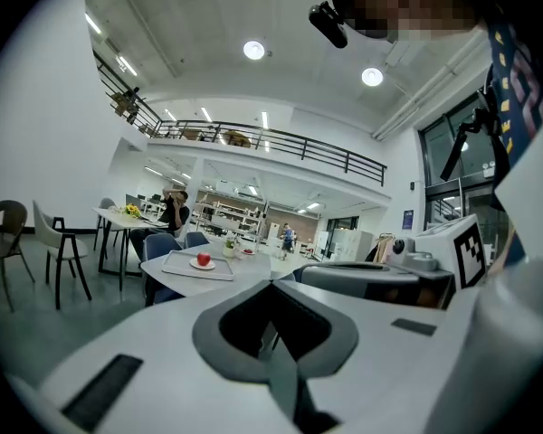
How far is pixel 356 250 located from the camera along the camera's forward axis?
3.647 meters

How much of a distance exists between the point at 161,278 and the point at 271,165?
322.5 centimetres

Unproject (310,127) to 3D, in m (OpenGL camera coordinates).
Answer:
(1.190, 2.692, -3.610)

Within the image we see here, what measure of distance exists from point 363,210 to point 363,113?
3156mm

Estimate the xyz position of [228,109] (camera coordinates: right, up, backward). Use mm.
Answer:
(-1409, 3539, -3702)

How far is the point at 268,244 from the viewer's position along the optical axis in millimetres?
5658

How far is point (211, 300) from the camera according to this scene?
0.215ft

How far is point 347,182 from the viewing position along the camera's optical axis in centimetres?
325.6

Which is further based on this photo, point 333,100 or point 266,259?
point 333,100

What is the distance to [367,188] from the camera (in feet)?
10.622

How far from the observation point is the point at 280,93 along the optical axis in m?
3.102

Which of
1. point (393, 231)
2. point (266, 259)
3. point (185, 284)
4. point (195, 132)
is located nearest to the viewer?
point (185, 284)

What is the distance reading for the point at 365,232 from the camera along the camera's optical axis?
3.623 meters

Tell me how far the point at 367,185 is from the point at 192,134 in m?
5.353

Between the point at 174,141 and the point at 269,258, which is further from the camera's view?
the point at 174,141

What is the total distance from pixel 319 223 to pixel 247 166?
418.5 centimetres

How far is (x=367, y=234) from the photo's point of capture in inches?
142.04

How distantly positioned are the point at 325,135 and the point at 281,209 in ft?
11.181

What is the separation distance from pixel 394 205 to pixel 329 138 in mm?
2625

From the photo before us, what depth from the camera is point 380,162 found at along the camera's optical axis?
11.355 feet

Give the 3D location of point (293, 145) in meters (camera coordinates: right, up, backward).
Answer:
(0.612, 1.985, -3.481)

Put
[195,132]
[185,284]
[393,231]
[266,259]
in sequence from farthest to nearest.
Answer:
1. [195,132]
2. [393,231]
3. [266,259]
4. [185,284]
